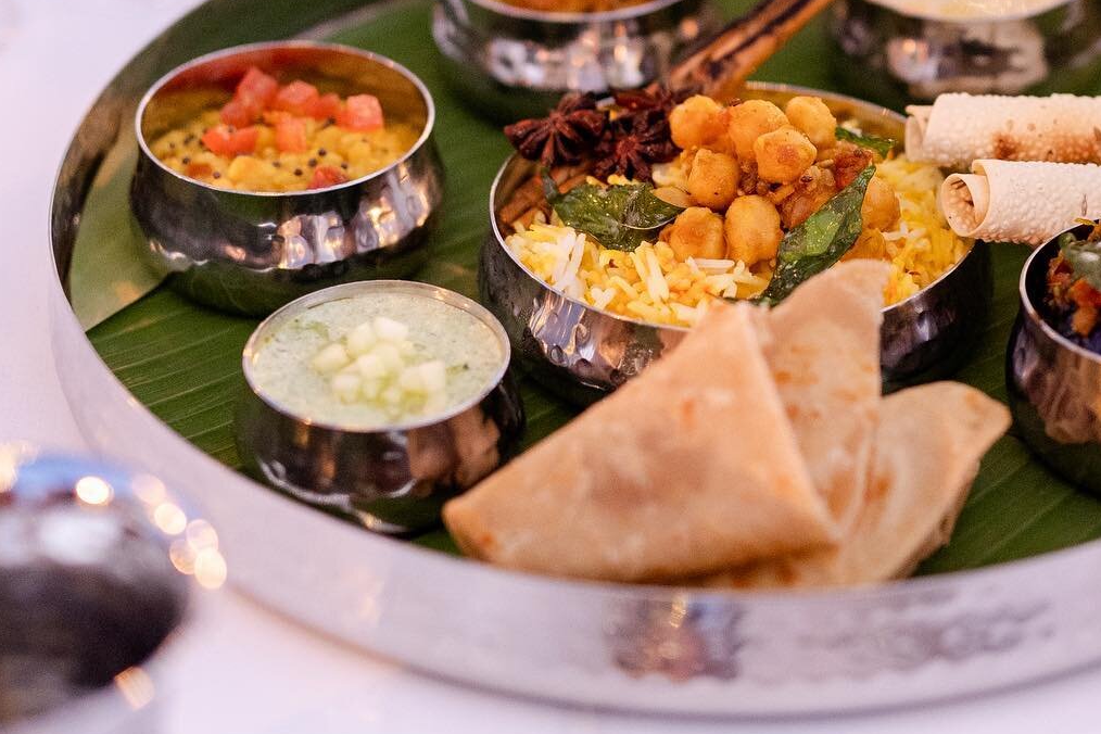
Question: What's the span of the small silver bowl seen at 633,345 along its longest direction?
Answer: 0.114 m

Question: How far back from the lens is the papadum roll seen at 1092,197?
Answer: 0.735 m

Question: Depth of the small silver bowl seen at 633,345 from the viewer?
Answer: 0.675 m

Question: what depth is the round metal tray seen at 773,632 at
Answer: 0.612 m

